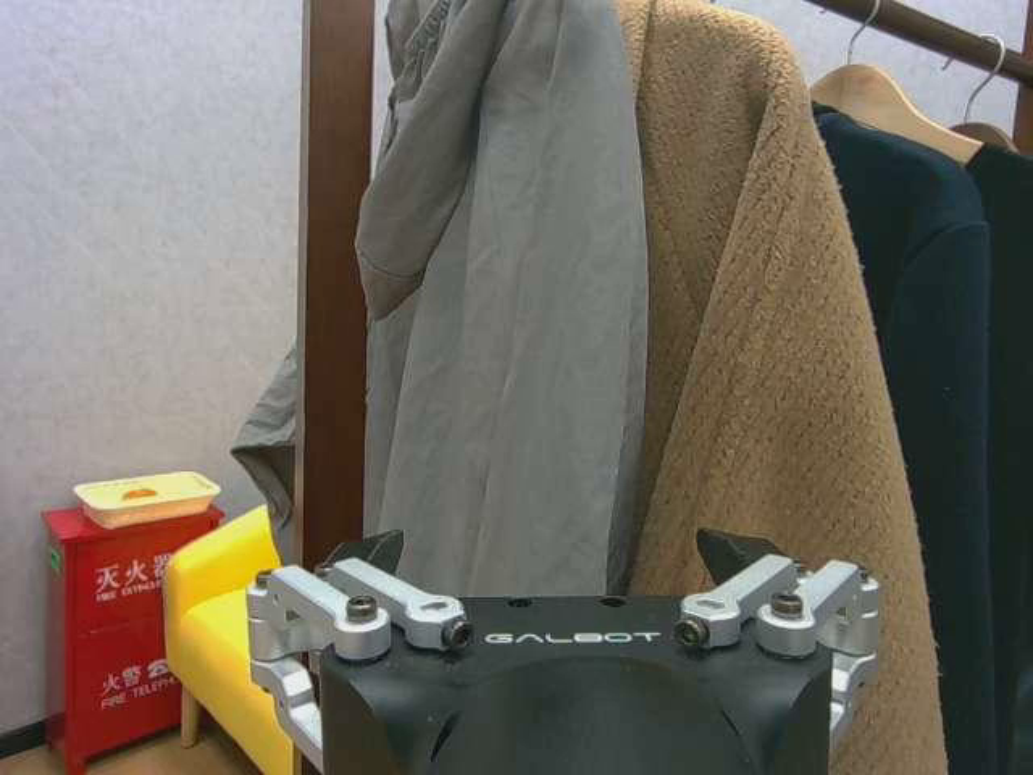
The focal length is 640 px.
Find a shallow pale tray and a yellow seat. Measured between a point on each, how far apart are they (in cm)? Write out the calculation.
Shallow pale tray: at (146, 498), depth ~ 157.2 cm
Yellow seat: at (225, 622), depth ~ 147.6 cm
Difference in the image plane ~ 36.5 cm
Depth difference = 157.2 - 147.6 = 9.6 cm
Distance = sqrt(difference in the image plane**2 + depth difference**2) = sqrt(36.5**2 + 9.6**2) = 37.7 cm
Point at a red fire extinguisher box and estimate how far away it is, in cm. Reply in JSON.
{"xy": [105, 645], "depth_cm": 150.4}
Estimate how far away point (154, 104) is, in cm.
163.2
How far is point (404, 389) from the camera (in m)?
0.33
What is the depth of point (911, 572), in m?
0.23
